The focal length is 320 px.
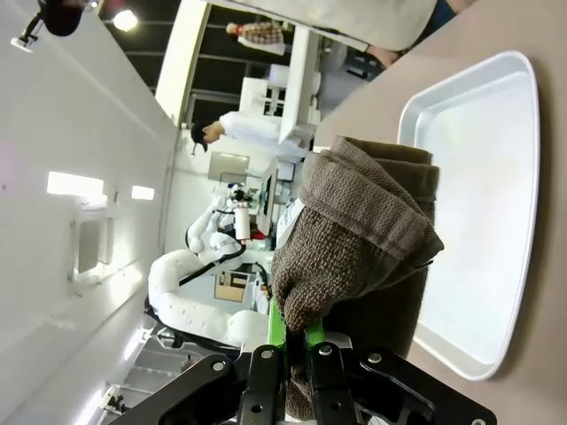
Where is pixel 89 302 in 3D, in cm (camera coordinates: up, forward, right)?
(-90.0, 294.9, -209.0)

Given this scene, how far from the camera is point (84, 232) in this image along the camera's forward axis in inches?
110.92

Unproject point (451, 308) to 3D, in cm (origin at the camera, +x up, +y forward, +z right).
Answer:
(-11.6, 36.6, 21.5)

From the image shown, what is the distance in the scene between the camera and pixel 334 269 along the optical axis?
0.370 feet

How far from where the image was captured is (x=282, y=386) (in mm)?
93

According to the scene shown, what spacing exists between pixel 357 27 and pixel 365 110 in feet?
0.688

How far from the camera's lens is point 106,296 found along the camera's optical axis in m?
3.458

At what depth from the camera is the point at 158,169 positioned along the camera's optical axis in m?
5.283

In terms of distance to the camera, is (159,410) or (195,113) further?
(195,113)

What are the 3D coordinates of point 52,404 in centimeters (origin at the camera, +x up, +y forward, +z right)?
(-163.8, 195.9, -203.9)

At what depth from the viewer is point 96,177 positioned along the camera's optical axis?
2.959 meters

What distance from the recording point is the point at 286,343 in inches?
4.45

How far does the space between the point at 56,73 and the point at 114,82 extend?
1196 mm

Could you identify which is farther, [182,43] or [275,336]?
[182,43]

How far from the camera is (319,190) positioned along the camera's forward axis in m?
0.115

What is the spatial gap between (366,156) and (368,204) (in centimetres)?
2.0

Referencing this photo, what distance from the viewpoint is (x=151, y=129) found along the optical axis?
4621 mm

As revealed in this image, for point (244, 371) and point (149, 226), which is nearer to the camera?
point (244, 371)

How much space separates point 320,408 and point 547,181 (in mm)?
305

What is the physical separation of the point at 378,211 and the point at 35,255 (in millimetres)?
2684

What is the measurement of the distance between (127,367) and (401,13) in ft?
16.691

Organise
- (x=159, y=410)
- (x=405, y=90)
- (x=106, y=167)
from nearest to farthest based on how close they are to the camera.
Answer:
1. (x=159, y=410)
2. (x=405, y=90)
3. (x=106, y=167)

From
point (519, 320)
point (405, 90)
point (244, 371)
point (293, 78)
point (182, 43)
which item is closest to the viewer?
point (244, 371)
